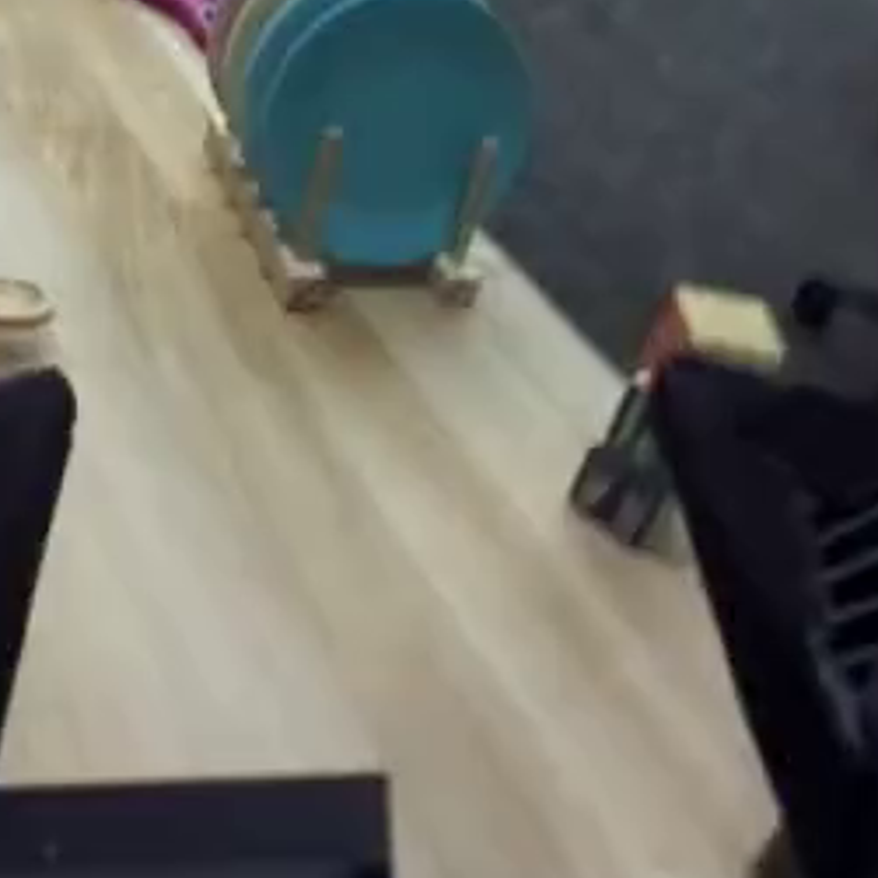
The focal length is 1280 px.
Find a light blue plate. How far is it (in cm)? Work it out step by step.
Pixel: (400, 71)
Endpoints: (281, 218), (489, 10)
Span in pixels = √((489 − 281)² + (218 − 10)²) = 294 px
Actual span ≈ 11.1 cm
Distance = focal length × actual span / span in pixels = 1280 × 11.1 / 294 = 48.3 cm
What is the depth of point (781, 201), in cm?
271.7
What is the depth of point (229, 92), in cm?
50.3
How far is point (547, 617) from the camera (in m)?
0.390
